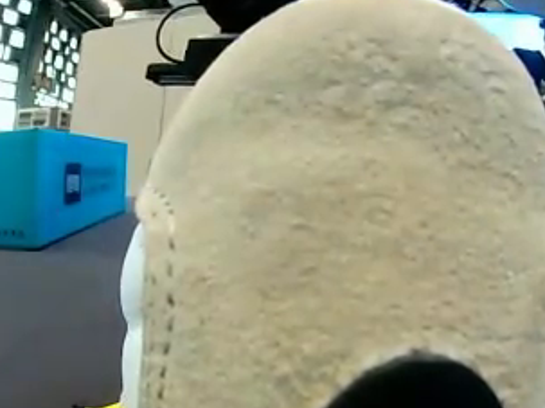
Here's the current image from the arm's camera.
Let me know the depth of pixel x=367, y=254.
1.6 in
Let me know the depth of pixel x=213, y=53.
6.0 in
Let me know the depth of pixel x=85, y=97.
97.2 in
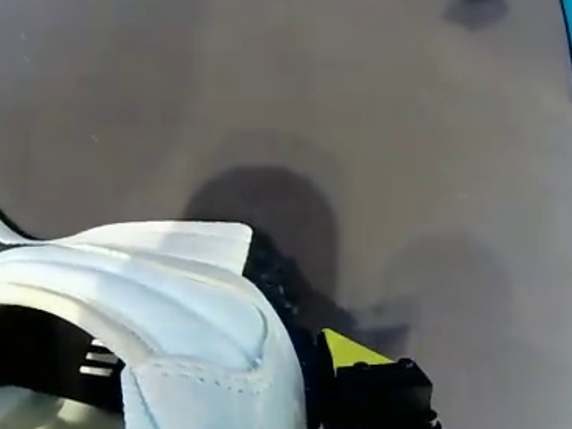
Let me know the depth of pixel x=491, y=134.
5.8 in
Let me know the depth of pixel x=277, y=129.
5.6 in
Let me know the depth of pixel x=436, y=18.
5.7 in
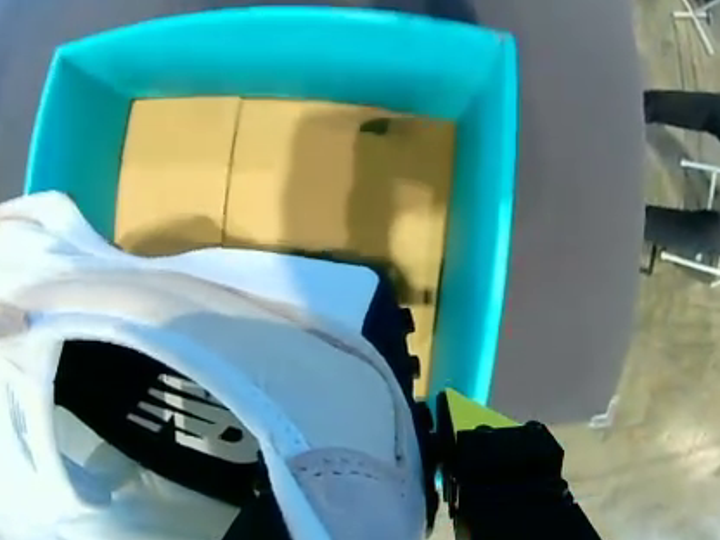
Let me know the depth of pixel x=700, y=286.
43.3 in
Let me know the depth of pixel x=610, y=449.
46.7 in
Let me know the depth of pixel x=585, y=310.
13.5 in
